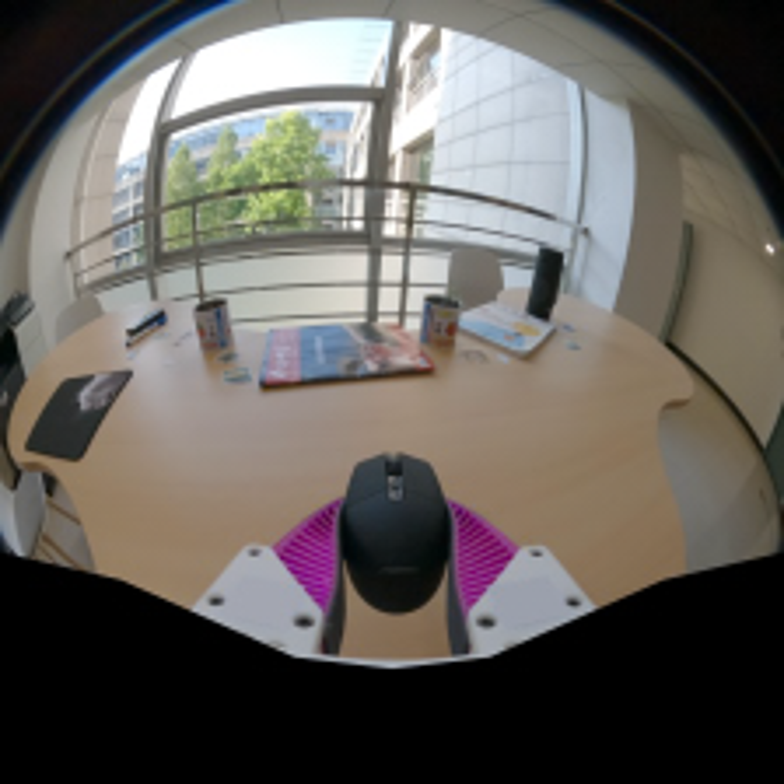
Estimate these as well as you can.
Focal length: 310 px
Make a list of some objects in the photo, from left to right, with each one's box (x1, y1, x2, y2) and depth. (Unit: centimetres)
- white chair: [448, 248, 504, 308]; 147.8 cm
- white magazine: [458, 301, 556, 357]; 69.8 cm
- black cylindrical speaker: [525, 248, 564, 322]; 73.4 cm

